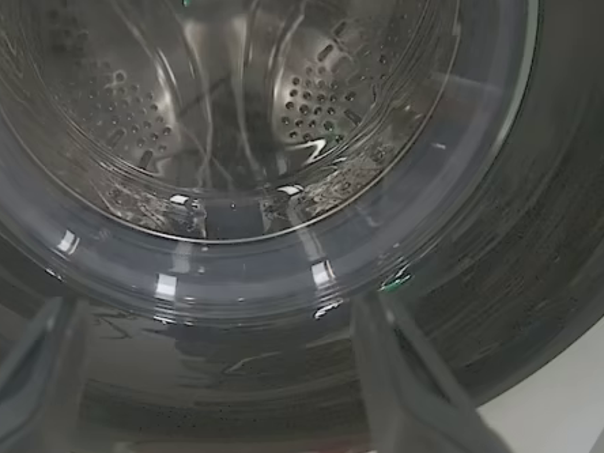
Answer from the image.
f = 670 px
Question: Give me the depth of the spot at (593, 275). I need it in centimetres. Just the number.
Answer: 38.6

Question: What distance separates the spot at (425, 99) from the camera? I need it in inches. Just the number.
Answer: 15.2

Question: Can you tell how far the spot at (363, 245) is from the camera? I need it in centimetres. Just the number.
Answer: 41.8

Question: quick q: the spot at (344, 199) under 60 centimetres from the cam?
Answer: Yes.

